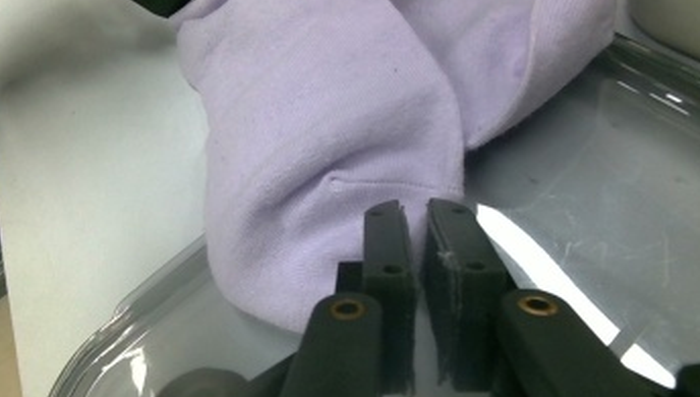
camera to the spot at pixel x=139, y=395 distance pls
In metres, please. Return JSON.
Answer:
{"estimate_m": 0.125}
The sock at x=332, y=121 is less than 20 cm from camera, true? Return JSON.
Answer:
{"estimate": true}
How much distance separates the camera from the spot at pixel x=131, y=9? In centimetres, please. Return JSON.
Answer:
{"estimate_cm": 24.9}
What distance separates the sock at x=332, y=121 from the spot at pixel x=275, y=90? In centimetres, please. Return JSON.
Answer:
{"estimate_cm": 4.2}
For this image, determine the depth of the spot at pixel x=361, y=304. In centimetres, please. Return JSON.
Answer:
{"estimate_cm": 6.9}
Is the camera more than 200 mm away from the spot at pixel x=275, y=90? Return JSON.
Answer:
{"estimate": false}
